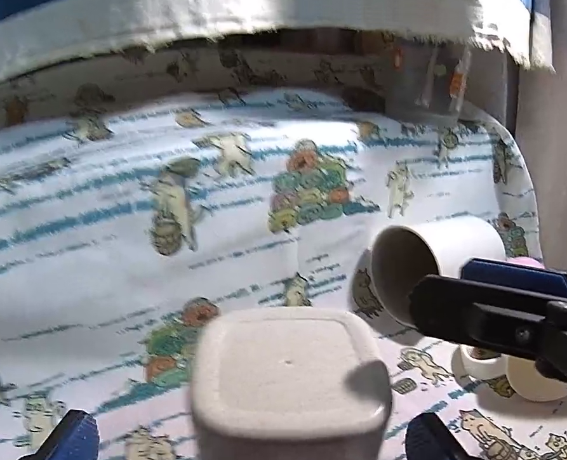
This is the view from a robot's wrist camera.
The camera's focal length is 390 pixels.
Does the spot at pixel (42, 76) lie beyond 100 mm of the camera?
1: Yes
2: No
1: Yes
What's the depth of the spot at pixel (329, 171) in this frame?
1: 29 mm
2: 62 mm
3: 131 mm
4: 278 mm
4: 278 mm
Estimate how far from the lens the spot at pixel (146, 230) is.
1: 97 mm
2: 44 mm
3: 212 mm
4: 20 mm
3: 212 mm
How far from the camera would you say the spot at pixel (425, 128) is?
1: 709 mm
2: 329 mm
2: 329 mm
